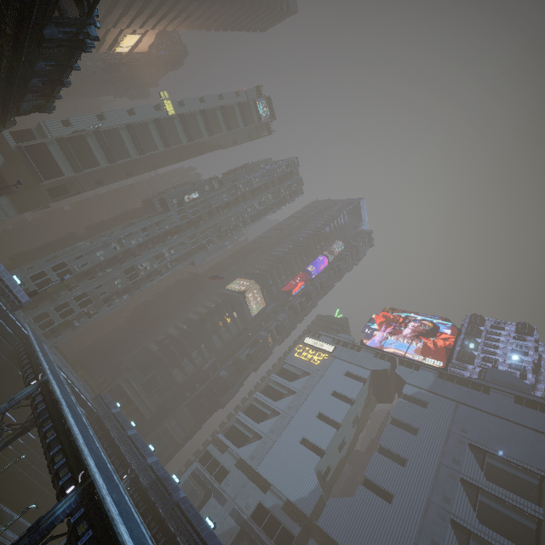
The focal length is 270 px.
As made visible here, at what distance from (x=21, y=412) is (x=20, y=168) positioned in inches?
1449

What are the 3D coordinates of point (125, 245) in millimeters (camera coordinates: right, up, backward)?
(-27610, 5042, -51219)

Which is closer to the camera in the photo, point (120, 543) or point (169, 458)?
point (120, 543)

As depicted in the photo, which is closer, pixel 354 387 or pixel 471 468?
pixel 471 468

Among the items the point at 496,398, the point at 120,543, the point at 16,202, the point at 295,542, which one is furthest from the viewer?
the point at 496,398

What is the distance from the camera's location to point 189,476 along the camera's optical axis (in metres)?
52.8

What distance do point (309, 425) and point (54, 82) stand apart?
61.5 m

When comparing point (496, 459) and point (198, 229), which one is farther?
point (198, 229)

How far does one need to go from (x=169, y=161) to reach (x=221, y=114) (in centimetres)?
1792

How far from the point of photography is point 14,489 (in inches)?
1281

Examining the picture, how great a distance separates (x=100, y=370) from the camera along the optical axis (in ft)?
196

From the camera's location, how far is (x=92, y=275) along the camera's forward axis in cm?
4916

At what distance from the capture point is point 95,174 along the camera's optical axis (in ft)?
168

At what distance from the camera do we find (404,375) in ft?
193

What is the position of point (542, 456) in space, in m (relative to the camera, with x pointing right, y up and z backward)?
(40.30, -27.57, -40.75)

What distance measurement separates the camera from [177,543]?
22766 millimetres

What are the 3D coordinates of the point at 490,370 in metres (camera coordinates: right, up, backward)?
(46.49, -20.93, -58.00)

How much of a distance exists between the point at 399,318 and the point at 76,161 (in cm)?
7973

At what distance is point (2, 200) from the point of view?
42.5 m

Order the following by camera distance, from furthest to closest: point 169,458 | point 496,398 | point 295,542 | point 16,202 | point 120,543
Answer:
point 169,458, point 496,398, point 16,202, point 295,542, point 120,543

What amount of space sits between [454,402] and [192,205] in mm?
65599

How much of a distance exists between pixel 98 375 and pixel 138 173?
4455cm

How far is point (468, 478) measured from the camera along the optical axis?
4100 cm
